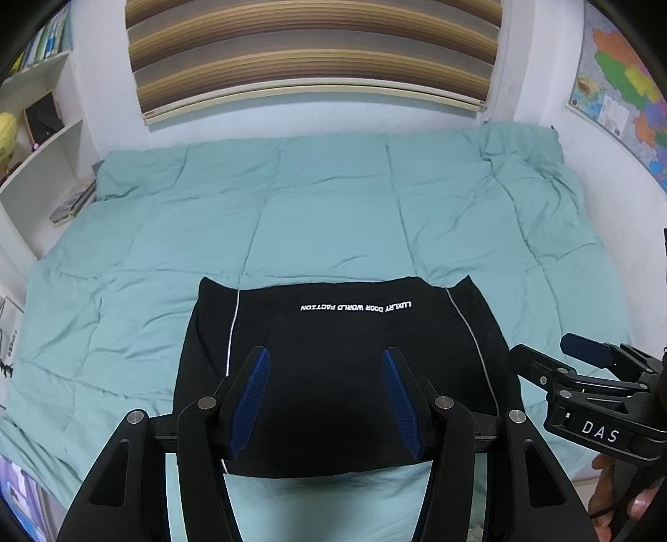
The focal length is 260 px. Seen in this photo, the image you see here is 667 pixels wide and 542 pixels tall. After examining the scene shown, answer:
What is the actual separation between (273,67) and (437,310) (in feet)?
3.004

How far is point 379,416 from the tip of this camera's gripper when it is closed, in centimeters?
28.6

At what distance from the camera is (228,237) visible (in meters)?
0.599

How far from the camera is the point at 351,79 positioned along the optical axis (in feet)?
2.343

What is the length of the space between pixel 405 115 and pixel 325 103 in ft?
1.102

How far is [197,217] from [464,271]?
0.716 m

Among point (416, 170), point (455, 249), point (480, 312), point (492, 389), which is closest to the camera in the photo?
point (492, 389)

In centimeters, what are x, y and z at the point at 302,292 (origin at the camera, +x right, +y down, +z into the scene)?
(-4.9, 2.0, 48.8)

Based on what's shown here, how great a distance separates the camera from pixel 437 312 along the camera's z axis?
465 millimetres

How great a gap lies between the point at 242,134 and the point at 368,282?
81.3 cm

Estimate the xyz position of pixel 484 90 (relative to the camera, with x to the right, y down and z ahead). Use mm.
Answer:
(681, -832, 726)

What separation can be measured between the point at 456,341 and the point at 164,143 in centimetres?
123.0

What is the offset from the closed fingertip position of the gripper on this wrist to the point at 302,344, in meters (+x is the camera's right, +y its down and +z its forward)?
(-0.043, 0.072, 0.292)

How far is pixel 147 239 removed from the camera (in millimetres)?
590

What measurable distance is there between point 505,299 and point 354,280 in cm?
36.7

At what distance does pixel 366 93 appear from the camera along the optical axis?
2.576 ft

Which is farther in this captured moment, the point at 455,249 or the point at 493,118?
the point at 493,118

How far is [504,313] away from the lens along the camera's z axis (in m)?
0.477

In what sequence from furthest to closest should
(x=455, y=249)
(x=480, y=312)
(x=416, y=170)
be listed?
(x=416, y=170) > (x=455, y=249) > (x=480, y=312)

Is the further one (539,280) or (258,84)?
(258,84)

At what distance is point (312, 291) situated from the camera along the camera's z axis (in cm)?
48.9

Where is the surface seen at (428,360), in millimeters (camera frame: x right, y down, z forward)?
(174, 137, 409)

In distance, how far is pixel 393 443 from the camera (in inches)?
12.31

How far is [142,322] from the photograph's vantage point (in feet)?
1.469

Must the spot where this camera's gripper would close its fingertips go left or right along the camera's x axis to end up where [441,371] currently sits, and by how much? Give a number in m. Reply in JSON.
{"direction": "right", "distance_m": 0.195}

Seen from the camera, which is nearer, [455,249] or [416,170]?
[455,249]

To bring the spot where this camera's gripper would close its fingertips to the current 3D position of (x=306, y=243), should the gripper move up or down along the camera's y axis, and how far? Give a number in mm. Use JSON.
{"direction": "up", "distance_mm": 124}
